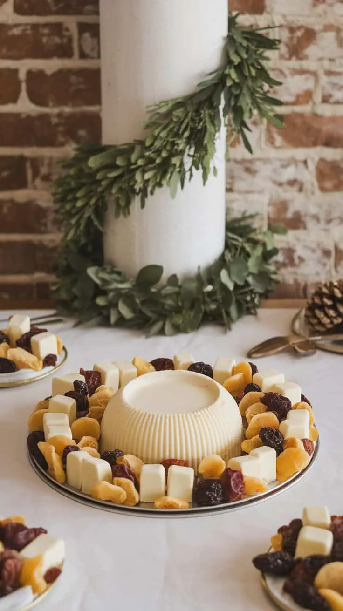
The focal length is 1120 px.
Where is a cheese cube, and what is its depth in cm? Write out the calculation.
Pixel: (46, 551)
Endpoints: (24, 547), (65, 554)
Size in pixels = sqrt((65 - 24)**2 + (554 - 547)**2) = 42 px
True size ~ 3.8 cm
Distance from the camera = focal length * true size / size in pixels = 1120 * 3.8 / 42 = 101.3 cm
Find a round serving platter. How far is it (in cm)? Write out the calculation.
Pixel: (172, 513)
Endpoints: (44, 481), (311, 467)
Size in pixels = sqrt((311 - 44)**2 + (481 - 467)**2) = 267 px
True size ~ 26.8 cm
Distance from the camera = focal length * true size / size in pixels = 1120 * 26.8 / 267 = 112.4 cm
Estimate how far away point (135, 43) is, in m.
1.521
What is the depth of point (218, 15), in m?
1.533
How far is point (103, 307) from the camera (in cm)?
164.6
